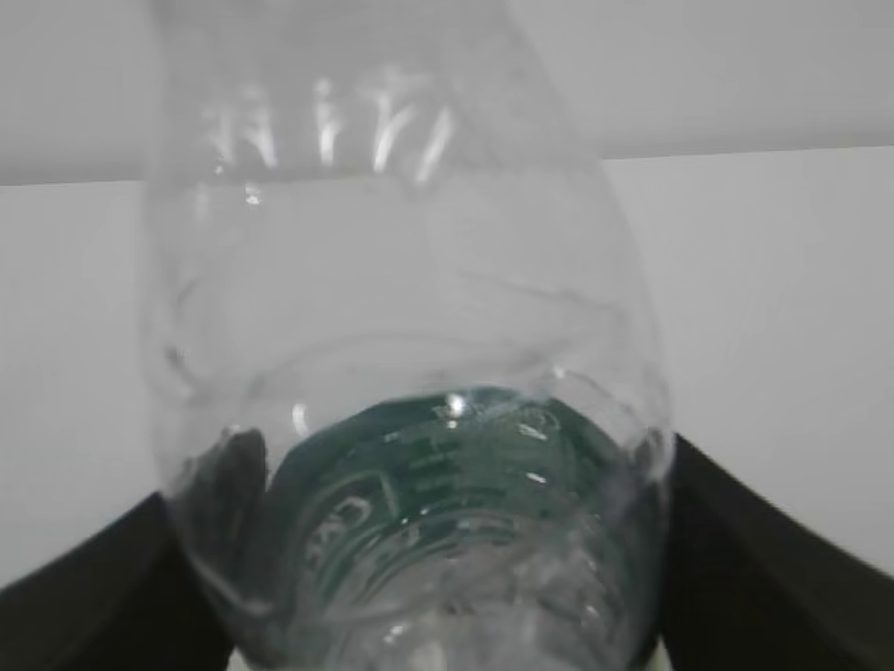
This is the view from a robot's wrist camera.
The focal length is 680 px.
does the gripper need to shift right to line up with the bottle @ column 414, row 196 No
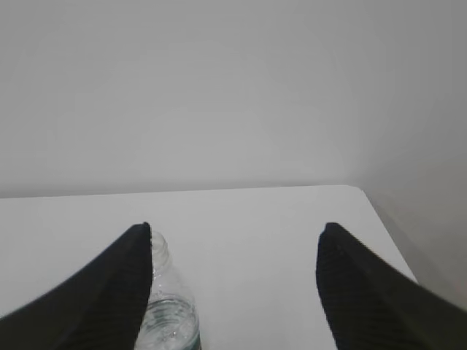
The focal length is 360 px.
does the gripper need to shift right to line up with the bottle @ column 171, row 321 No
